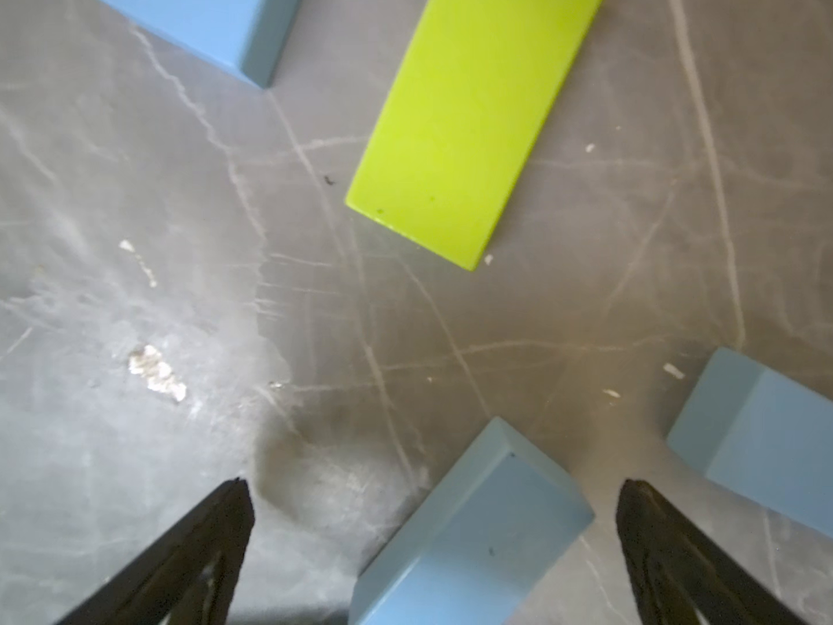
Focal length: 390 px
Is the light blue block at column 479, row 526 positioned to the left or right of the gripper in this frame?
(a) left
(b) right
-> (b)
